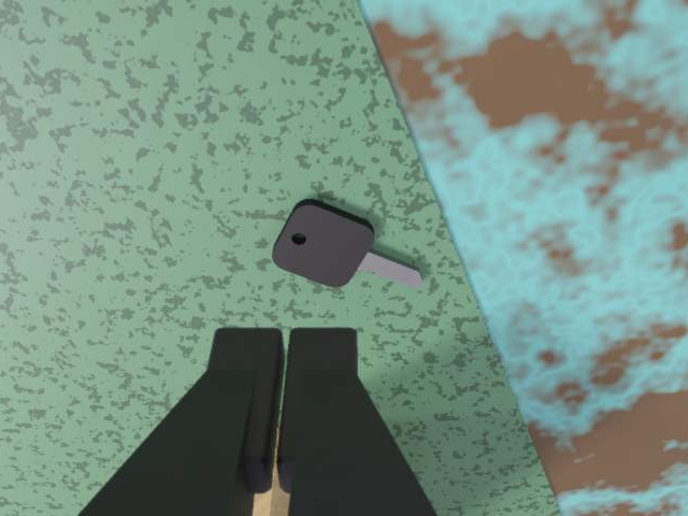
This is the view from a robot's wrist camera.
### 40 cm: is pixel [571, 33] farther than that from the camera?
no

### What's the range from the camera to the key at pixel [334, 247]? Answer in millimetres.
192

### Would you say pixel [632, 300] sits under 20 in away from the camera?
yes

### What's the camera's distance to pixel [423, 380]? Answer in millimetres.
229

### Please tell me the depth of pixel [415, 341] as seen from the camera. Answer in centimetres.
21.8

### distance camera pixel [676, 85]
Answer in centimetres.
16.6

